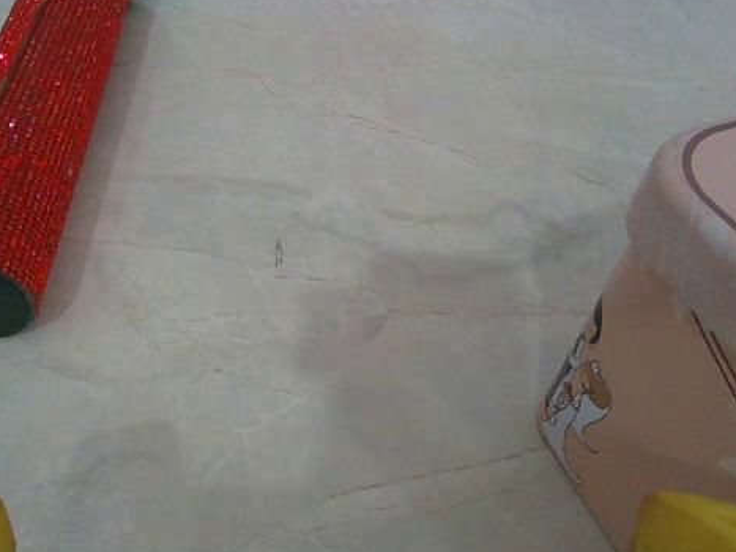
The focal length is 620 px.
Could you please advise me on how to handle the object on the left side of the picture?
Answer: Please hold it gently but securely around its sides, as its rounded shape could let it roll away.
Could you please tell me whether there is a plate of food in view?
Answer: No, there is no plate of food in view.
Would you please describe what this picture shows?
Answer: The picture shows a pale, marble-patterned surface with a sparkly red cylinder at the upper left, a pink container with an illustration on its side at the right, and yellow gripper tips at the lower edges.
Report the depth value at point (473, 380). Measure in millimetres.
Answer: 174 mm
